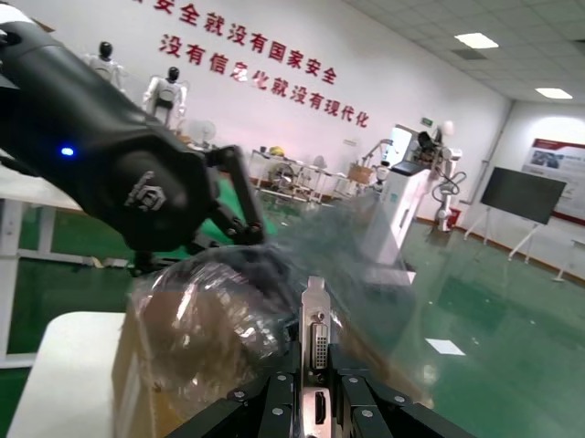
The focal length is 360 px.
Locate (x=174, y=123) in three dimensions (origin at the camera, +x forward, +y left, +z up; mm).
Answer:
(5669, 1910, 1555)

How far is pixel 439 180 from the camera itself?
3.156 metres

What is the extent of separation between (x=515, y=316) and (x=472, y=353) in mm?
1643

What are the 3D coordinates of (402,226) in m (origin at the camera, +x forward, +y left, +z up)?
(3.220, -0.972, -0.048)

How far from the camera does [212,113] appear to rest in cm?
628.0

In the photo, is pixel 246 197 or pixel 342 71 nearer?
pixel 246 197

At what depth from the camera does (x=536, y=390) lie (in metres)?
2.442

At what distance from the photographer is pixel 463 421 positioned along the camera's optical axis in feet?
6.121

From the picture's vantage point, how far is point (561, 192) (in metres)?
6.626

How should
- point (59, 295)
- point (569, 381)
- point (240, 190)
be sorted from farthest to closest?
point (569, 381) → point (59, 295) → point (240, 190)

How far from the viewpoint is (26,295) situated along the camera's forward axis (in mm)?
1749

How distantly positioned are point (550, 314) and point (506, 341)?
1851 mm

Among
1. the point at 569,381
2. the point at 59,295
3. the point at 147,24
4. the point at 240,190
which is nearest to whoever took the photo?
the point at 240,190

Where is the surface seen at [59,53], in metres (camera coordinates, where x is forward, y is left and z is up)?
(0.212, 0.140, 0.101)

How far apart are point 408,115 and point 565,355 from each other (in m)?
5.719

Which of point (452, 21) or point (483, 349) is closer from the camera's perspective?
point (483, 349)

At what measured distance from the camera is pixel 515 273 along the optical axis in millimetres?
6143

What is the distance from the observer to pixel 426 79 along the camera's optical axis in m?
7.649

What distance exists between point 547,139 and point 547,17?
3.219 metres

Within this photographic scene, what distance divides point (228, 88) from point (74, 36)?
238.7 cm

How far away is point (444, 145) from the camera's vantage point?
307.2cm

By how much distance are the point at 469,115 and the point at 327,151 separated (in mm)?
3661

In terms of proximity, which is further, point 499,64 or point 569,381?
point 499,64
